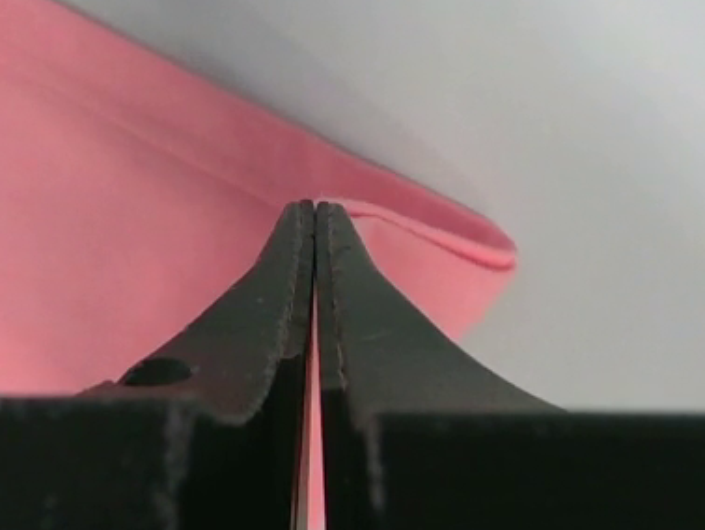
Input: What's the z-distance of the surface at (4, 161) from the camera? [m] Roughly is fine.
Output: about 0.20 meters
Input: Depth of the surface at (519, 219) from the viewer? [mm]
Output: about 200 millimeters
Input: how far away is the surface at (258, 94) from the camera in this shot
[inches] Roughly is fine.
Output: about 8 inches
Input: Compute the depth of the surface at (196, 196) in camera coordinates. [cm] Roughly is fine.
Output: about 20 centimeters
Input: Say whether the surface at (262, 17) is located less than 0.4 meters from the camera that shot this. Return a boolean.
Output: true
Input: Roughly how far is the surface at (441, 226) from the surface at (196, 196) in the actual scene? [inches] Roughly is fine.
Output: about 3 inches
